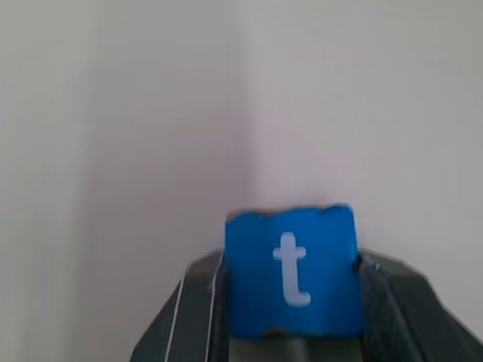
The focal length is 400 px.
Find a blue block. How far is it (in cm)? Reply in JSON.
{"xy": [292, 271], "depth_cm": 9.5}
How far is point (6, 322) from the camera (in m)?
0.105
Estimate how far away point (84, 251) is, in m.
0.111
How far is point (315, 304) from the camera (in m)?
0.092
